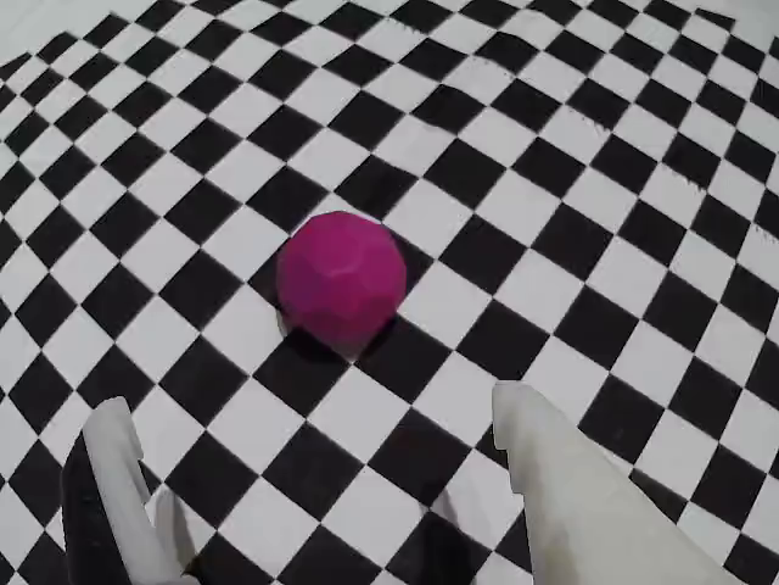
**Question:** the pink ball at x=340, y=280 broader than 2.7 inches
**Answer:** No

